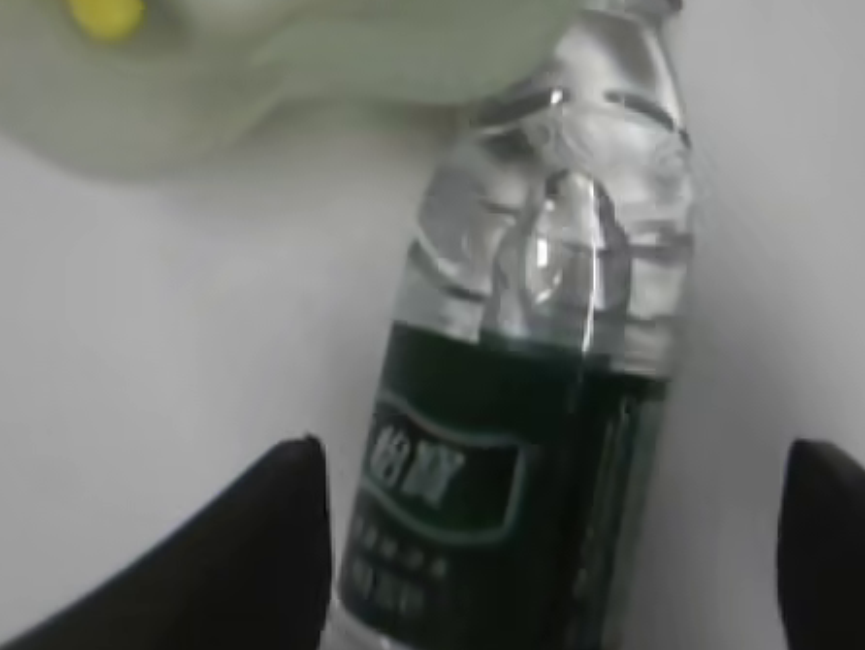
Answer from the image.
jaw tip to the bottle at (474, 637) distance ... 5.9 cm.
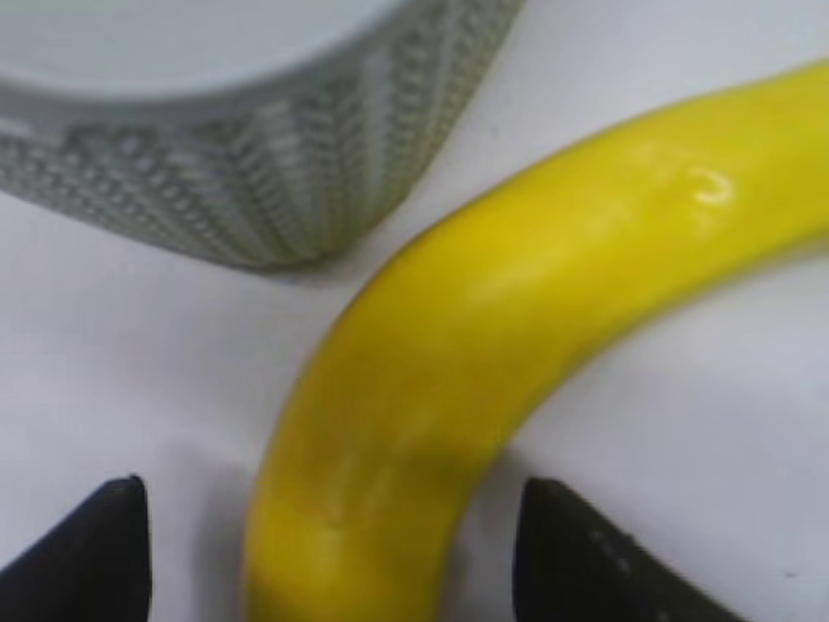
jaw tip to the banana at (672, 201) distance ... 7.5 cm.
